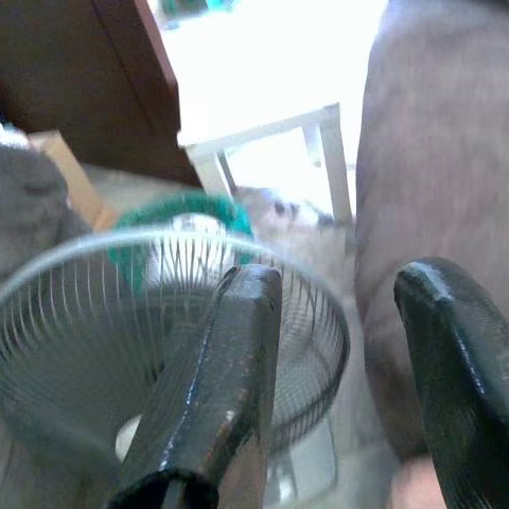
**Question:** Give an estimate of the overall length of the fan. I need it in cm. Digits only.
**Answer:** 32.1

